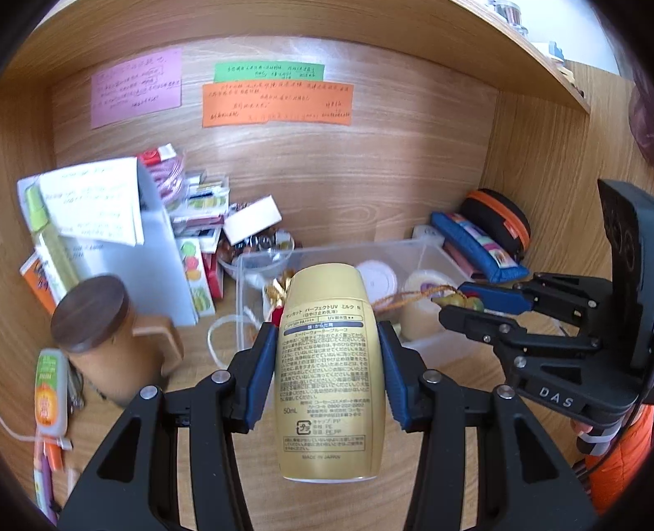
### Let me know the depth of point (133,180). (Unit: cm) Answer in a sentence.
I'd say 13.8 centimetres.

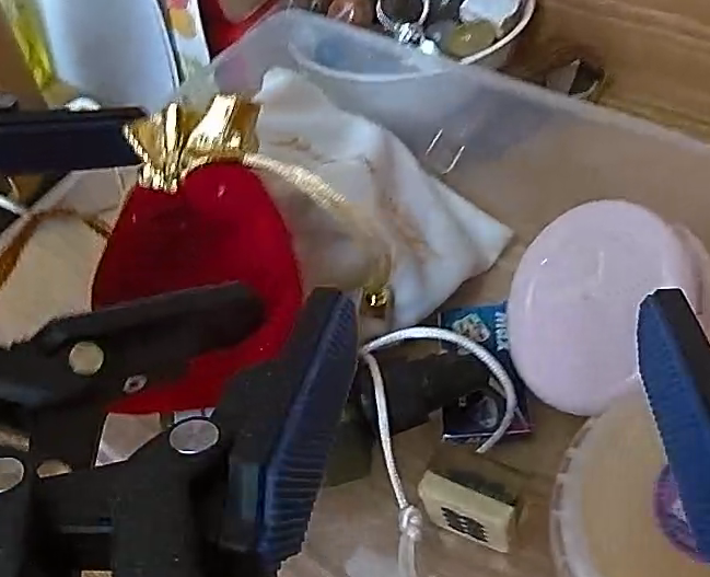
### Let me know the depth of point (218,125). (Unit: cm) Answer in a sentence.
I'd say 17.9 centimetres.

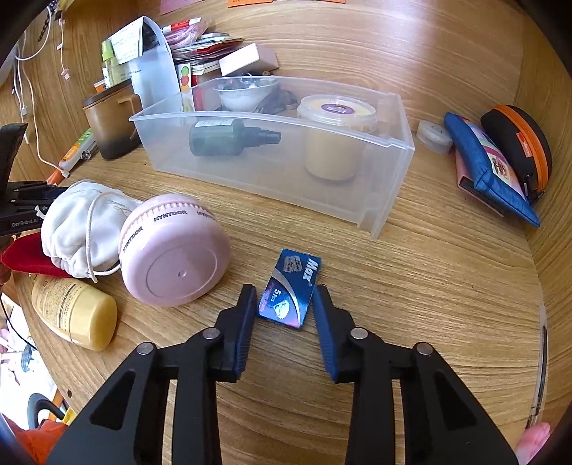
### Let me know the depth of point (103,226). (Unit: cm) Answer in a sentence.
I'd say 11.2 centimetres.

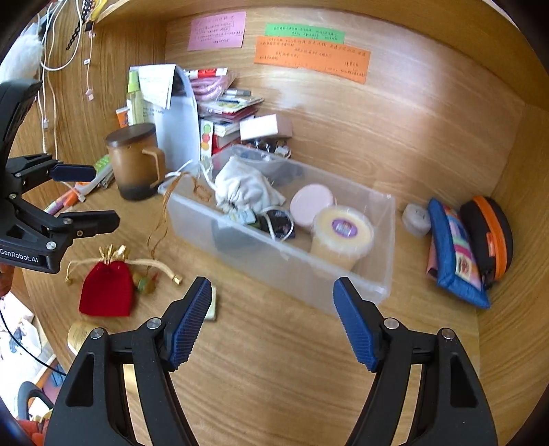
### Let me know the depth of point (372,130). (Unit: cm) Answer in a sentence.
I'd say 31.2 centimetres.

